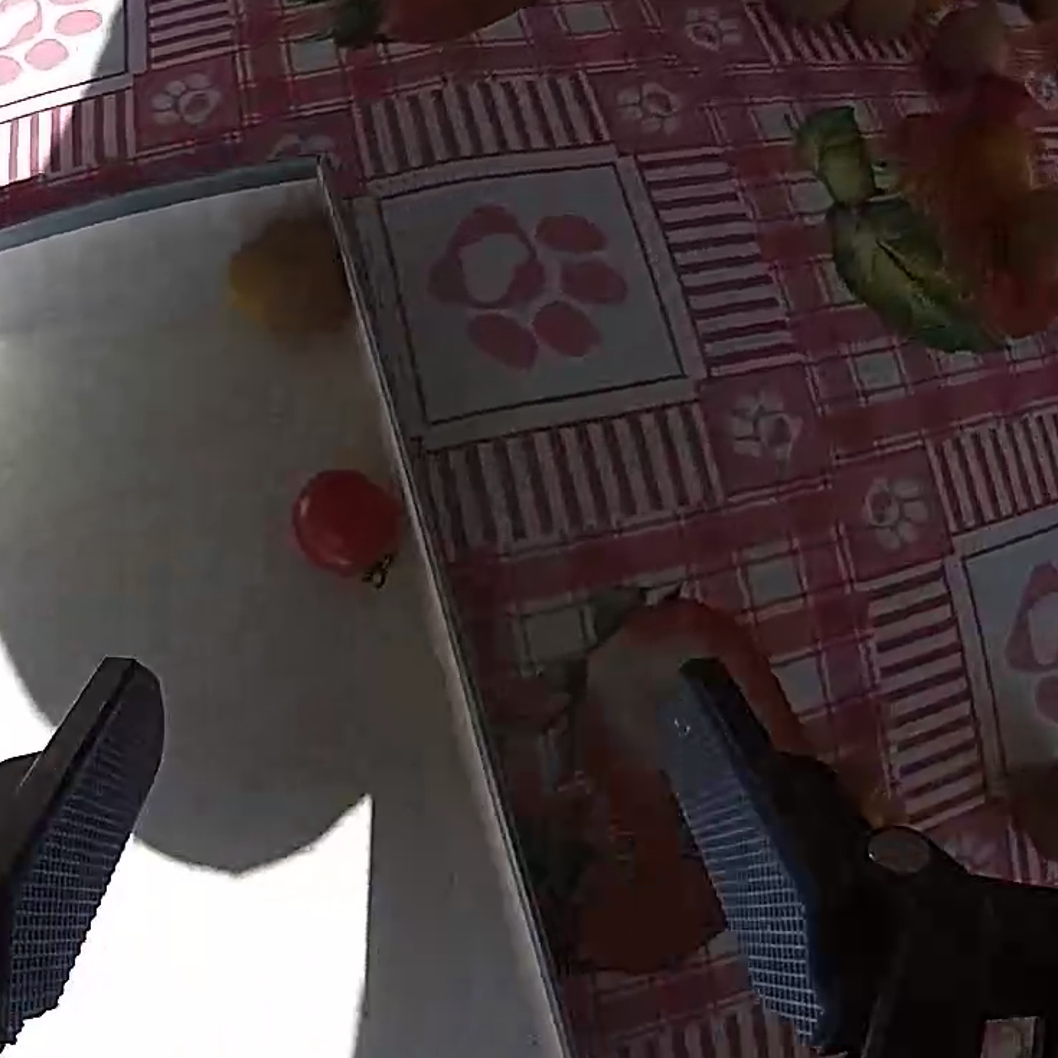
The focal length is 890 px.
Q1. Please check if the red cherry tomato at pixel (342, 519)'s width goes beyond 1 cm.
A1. yes

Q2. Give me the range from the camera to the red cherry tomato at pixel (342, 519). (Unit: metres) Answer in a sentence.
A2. Seen from the camera, the red cherry tomato at pixel (342, 519) lies at a depth of 0.182 m.

